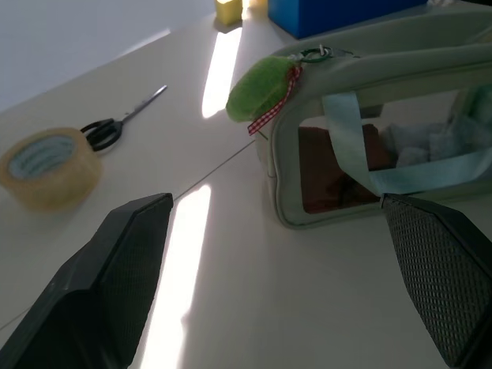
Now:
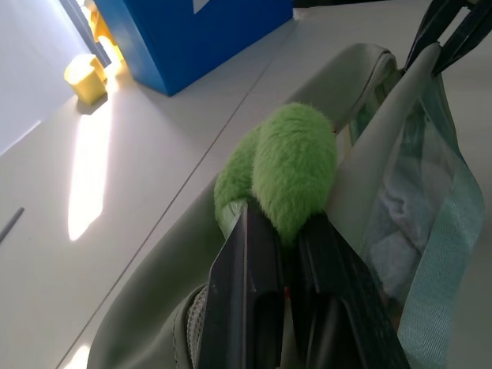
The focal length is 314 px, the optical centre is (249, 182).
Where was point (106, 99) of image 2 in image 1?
[240, 25]
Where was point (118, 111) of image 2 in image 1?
[248, 38]
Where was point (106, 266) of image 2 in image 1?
[229, 141]
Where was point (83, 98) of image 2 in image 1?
[222, 18]
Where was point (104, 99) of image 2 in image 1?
[239, 24]
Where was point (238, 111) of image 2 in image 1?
hidden
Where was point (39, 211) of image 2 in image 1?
[179, 91]
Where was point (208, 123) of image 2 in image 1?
hidden
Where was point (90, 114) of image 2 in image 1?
[225, 33]
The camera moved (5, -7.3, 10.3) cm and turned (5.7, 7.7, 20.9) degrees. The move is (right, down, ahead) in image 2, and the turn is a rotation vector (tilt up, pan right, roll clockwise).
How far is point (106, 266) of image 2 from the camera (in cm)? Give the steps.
Same point in image 1: (229, 141)
Lens distortion: small
With the camera's turn undone = (229, 141) rotated by (-5.7, -7.7, -20.9) degrees = (179, 189)
Shift in y = 189 - 266 = -77 px
Pixels from centre = 189 - 182 = 7 px
Depth = (focal length * move down - pixels from centre * move ahead) / shift = (314 * (-7.3) - 7 * 10.3) / (-77) = (-2292.2 - 72.1) / (-77) = -2364.3 / (-77) = 30.7 cm
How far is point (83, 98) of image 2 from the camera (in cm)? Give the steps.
Same point in image 1: (222, 18)
Lens distortion: small
With the camera's turn undone = (222, 18) rotated by (-5.7, -7.7, -20.9) degrees = (131, 78)
Shift in x = 131 - 83 = 48 px
Pixels from centre = 131 - 249 = -118 px
Depth = (focal length * move right - pixels from centre * move ahead) / shift = (314 * 5 - (-118) * 10.3) / 48 = (1570 - (-1215.4)) / 48 = 2785.4 / 48 = 58.0 cm
